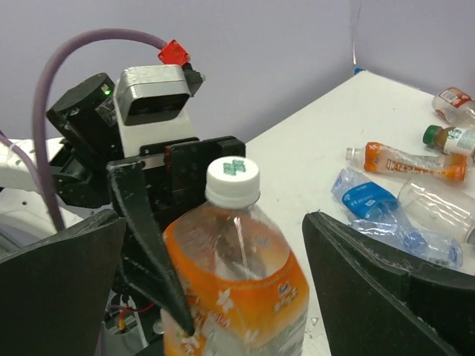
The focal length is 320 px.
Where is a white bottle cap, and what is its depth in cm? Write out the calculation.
Location: (233, 174)
Edge pixels: (206, 182), (259, 182)
Apparent size = 259 - 206 = 53 px
True size ~ 2.9 cm
Distance = focal length * true size / apparent size = 320 * 2.9 / 53 = 17.5 cm
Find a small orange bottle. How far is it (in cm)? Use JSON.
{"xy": [233, 259], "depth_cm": 18.0}
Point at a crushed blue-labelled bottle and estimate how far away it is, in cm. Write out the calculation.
Location: (381, 222)
Edge pixels: (334, 184), (456, 268)
Apparent size = sqrt((456 - 334)**2 + (268 - 184)**2) = 148 px
True size ~ 23.5 cm
Distance = focal length * true size / apparent size = 320 * 23.5 / 148 = 50.8 cm
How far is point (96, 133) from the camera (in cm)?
28.2
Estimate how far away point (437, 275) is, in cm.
7.4
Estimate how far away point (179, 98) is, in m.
0.21
